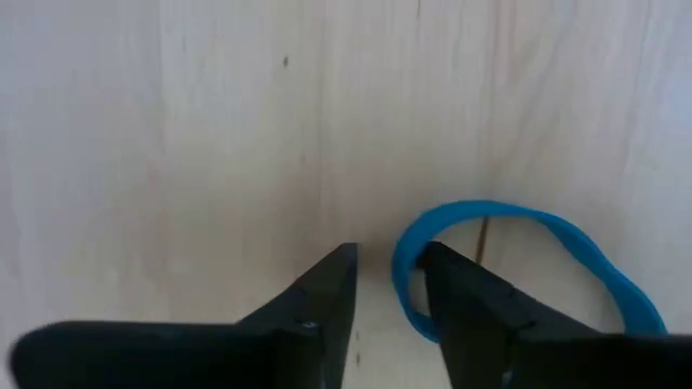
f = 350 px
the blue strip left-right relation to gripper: right
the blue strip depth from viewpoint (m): 0.108
